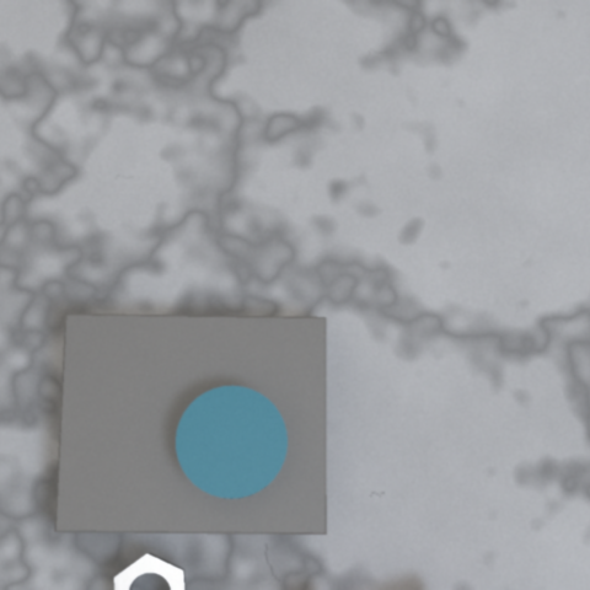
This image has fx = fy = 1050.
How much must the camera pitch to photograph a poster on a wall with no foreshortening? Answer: Approximately 78 degrees
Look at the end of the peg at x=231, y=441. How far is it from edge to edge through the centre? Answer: Approximately 0.026 meters
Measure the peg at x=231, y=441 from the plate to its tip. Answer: Approximately 0.007 meters
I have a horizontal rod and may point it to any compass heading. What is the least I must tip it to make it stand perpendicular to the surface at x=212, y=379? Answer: Approximately 90 degrees
